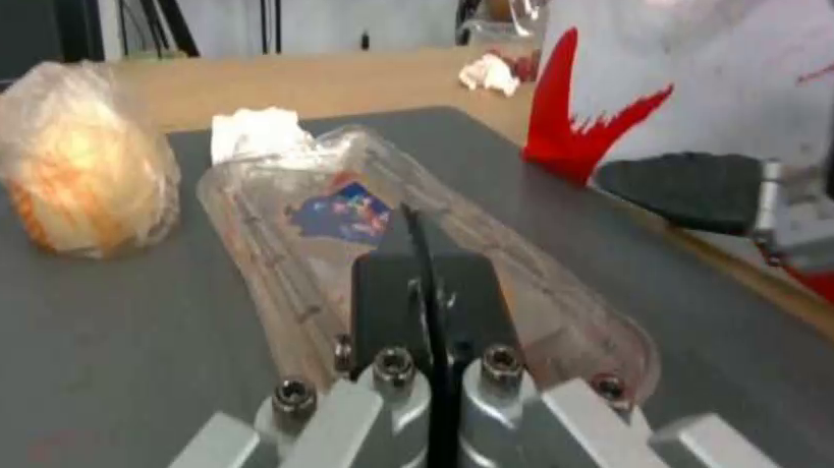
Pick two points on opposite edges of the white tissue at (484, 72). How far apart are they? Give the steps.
Actual span ≈ 6.3 cm
Edges: (462, 69), (515, 77)
Apparent span = √((515 − 462)² + (77 − 69)²) = 54 px
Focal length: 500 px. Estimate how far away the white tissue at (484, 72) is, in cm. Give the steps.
Depth = focal length × actual span / apparent span = 500 × 6.3 / 54 = 58.3 cm
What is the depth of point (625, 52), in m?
0.304
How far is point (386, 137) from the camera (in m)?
0.424
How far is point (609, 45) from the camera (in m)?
0.314
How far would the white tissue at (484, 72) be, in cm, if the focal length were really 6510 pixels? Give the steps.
Depth = focal length × actual span / apparent span = 6510 × 6.3 / 54 = 759.5 cm
